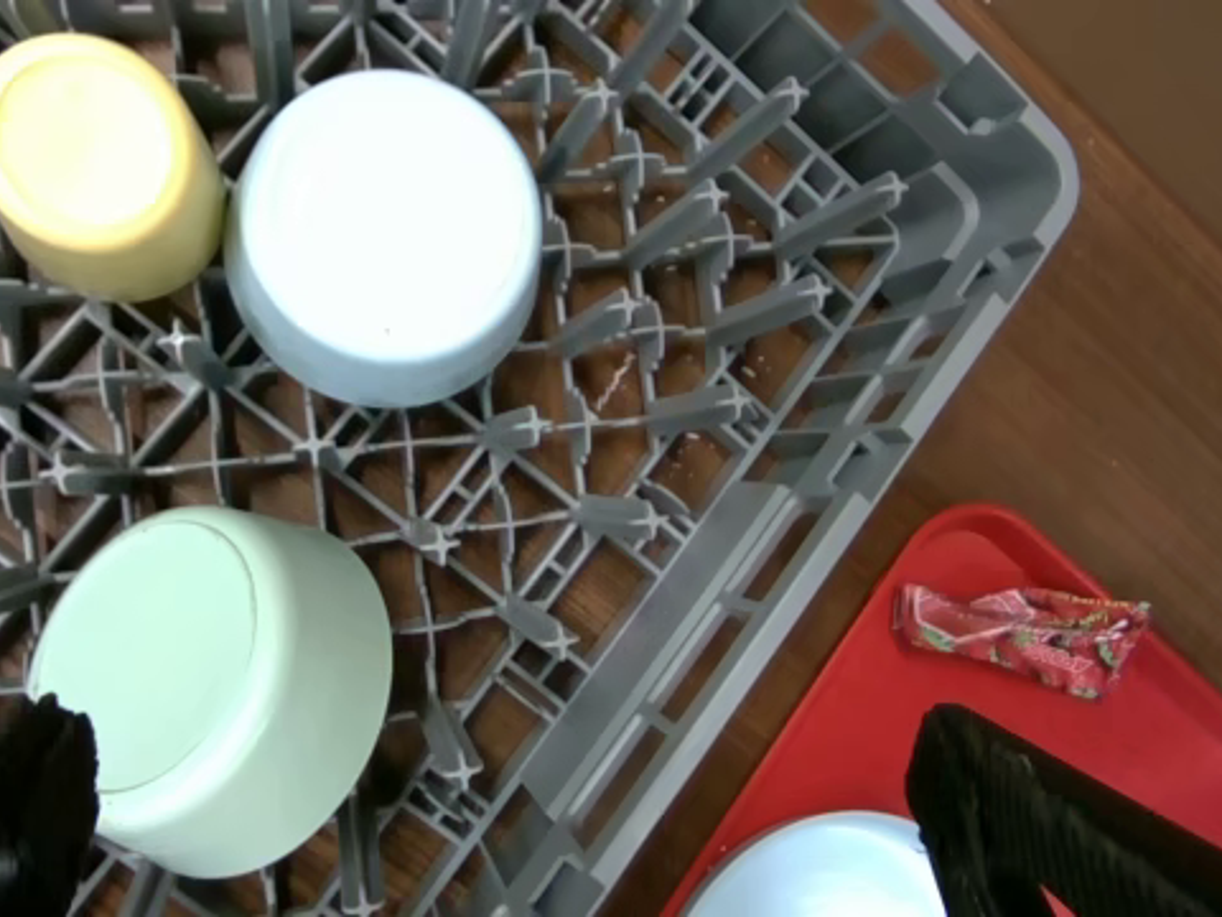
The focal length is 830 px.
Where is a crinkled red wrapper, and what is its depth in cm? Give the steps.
Pixel: (1042, 632)
Endpoints: (1014, 670), (1025, 590)
Size in the image = sqrt((1025 - 1014)^2 + (670 - 590)^2) = 81 px
Actual size: about 4.0 cm
Depth = focal length * actual size / size in the image = 830 * 4.0 / 81 = 41.0 cm
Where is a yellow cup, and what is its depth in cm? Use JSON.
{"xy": [90, 156], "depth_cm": 22.0}
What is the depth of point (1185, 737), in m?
0.435
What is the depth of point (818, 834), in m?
0.385
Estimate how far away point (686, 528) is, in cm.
37.0
